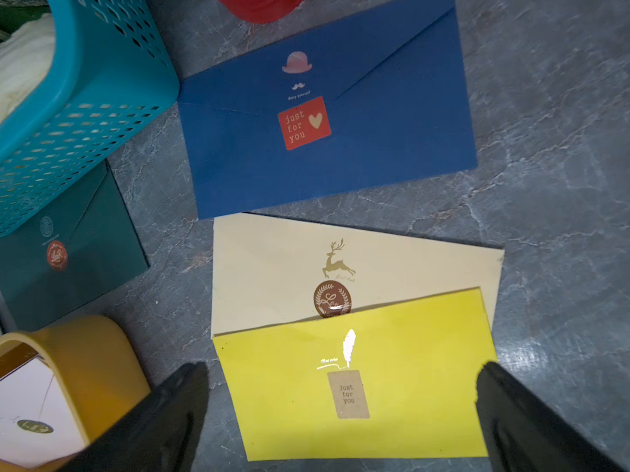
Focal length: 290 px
Measured only along the gripper's pointing direction, how far away from the fingertips is the navy envelope seen at <382, 148>, in m? Number only.
0.135

Is the gripper to the left of the navy envelope seen at <382, 148> in the image?
Yes.

